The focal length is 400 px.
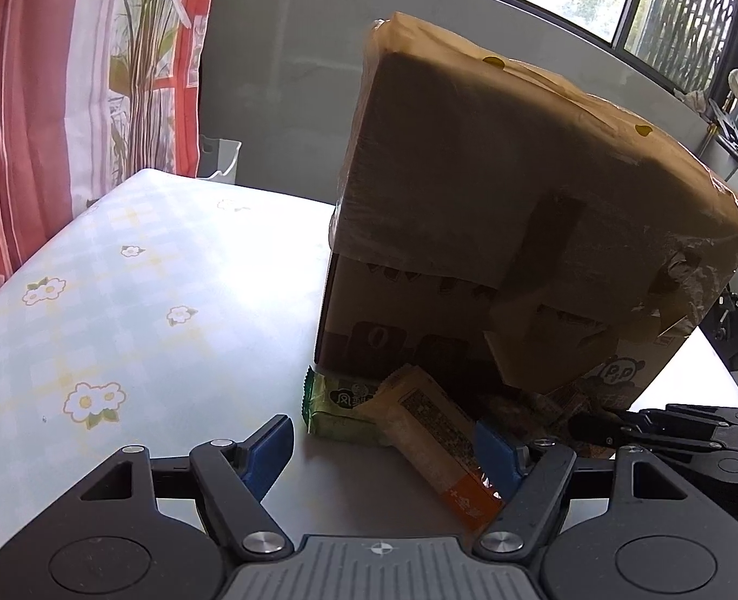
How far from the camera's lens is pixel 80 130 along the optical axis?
1.232ft

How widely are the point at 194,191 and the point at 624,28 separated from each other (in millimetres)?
1841

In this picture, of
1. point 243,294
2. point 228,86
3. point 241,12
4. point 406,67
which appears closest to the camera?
point 406,67

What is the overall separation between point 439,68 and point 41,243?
47.2 cm

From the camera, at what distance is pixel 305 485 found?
0.699 feet

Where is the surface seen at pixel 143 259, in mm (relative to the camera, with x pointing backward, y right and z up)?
(-339, -212, 41)

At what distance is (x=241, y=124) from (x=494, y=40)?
0.95 metres

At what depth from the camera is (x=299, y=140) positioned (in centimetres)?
138.6

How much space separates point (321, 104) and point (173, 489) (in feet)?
4.70

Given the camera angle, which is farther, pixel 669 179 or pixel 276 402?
pixel 276 402

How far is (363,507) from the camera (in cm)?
20.9

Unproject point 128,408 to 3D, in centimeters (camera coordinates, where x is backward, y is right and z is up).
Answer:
(-22.0, -15.5, -6.7)

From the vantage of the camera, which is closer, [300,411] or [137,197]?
[300,411]

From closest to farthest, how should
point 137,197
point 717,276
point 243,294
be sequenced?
point 717,276
point 243,294
point 137,197

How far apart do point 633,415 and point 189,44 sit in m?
0.81

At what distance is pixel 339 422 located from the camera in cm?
23.6

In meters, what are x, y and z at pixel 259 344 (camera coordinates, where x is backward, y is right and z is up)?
(-0.292, -0.082, -0.032)

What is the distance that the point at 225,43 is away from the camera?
1124mm

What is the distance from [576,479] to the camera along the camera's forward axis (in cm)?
8.4

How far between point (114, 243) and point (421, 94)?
33.5 cm

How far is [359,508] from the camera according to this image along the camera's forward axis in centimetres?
20.8

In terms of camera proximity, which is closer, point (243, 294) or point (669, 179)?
point (669, 179)

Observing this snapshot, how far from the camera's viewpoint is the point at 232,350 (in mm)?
281
